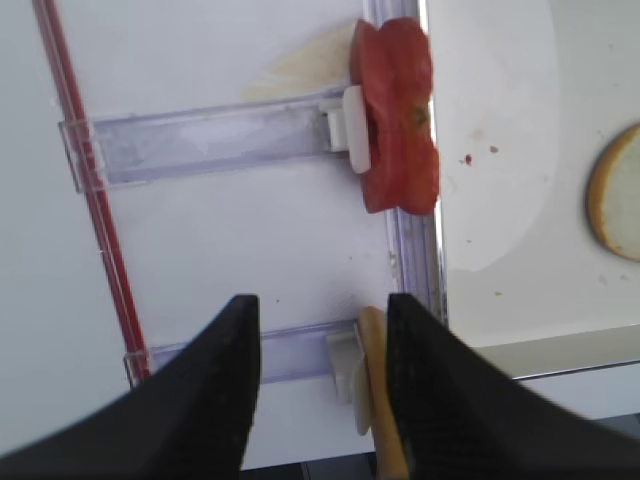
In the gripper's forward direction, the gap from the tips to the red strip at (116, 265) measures 15.1 cm.
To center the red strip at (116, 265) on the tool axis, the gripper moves 11.7 cm left and 5.9 cm down.
